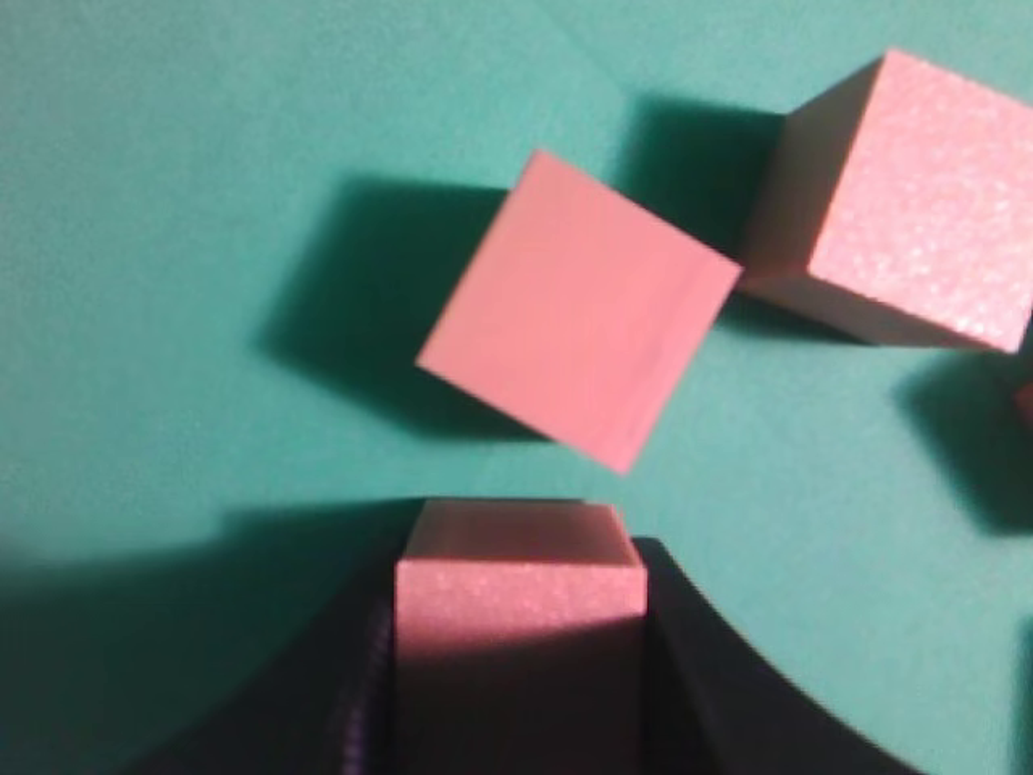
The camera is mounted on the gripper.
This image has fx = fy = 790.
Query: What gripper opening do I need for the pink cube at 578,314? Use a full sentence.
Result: The true width of the pink cube at 578,314 is 0.030 metres.
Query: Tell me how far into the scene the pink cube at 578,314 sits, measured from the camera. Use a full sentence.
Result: The pink cube at 578,314 appears at a camera distance of 0.099 metres.
